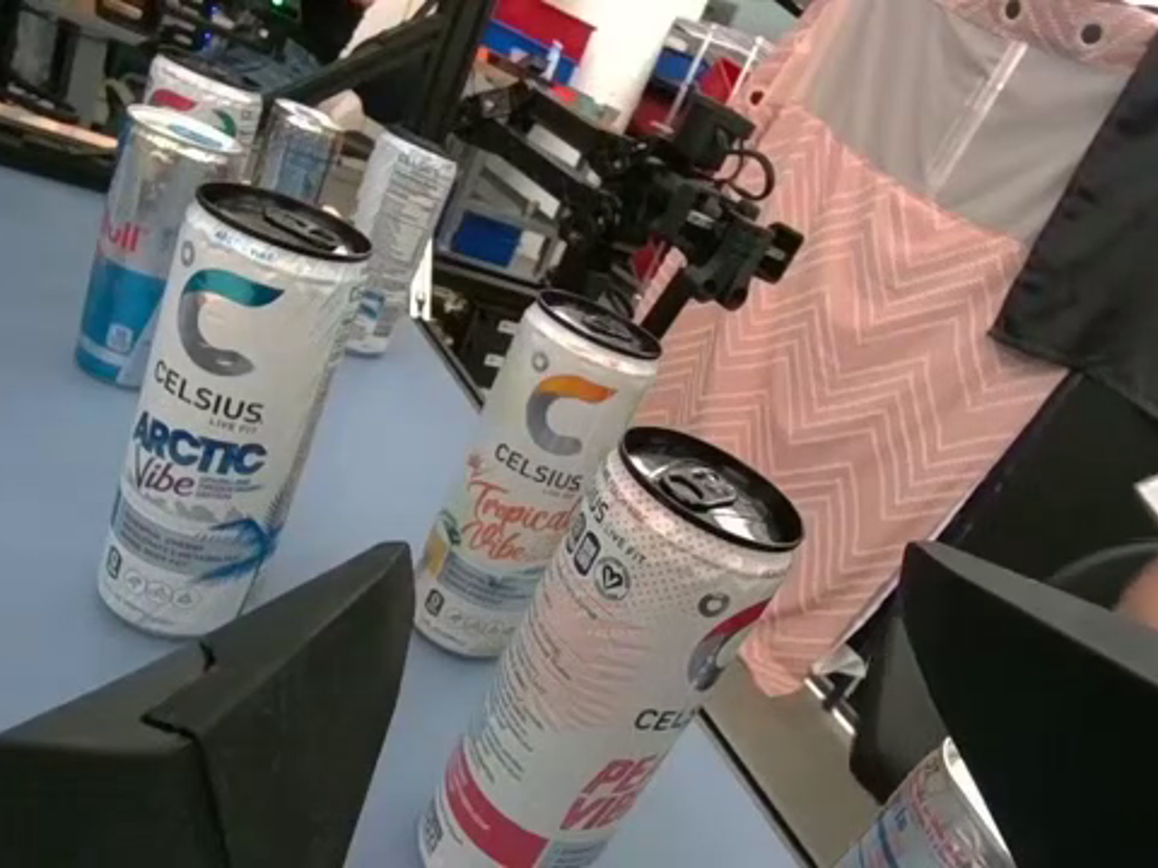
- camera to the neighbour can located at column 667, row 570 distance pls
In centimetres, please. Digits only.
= 19.1
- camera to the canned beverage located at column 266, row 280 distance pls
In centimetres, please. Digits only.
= 23.1
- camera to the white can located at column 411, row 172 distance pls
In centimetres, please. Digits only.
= 56.4
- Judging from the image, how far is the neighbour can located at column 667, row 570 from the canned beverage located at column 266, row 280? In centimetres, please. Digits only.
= 14.5
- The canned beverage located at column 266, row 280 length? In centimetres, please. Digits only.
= 16.3
